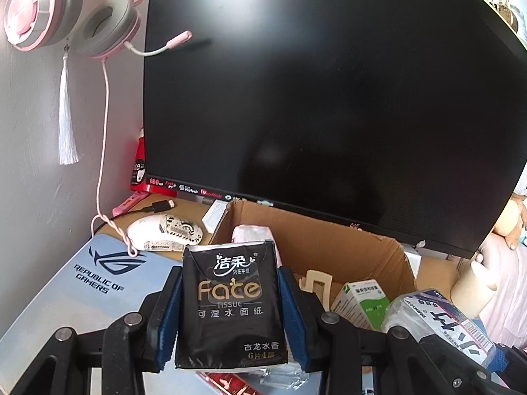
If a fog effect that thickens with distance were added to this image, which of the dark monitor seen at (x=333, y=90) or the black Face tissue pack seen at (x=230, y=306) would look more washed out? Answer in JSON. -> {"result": "the dark monitor"}
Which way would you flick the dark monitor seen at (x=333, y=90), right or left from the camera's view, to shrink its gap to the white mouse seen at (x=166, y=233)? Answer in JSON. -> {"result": "left"}
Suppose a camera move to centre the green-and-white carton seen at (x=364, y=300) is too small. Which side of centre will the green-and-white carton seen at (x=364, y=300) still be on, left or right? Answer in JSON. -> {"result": "right"}
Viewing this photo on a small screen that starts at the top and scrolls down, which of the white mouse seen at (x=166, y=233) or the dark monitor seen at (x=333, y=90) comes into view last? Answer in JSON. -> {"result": "the white mouse"}
